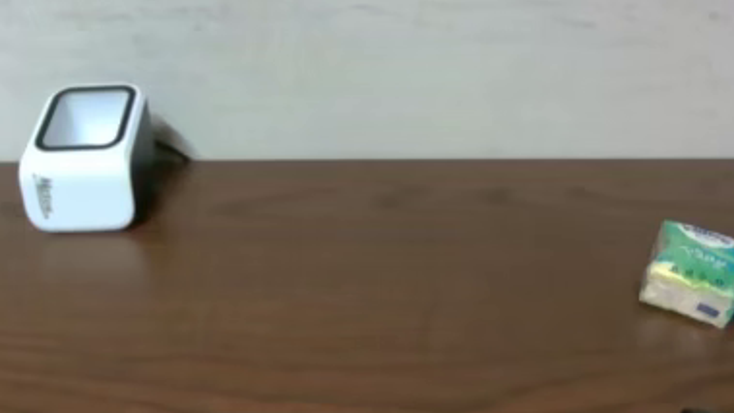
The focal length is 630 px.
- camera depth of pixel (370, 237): 0.49 m.
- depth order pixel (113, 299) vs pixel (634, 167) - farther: Pixel (634, 167).
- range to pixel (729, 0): 0.56 m.
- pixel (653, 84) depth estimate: 0.59 m.
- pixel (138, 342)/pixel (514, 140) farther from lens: Pixel (514, 140).
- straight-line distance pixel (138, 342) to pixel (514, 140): 0.40 m.
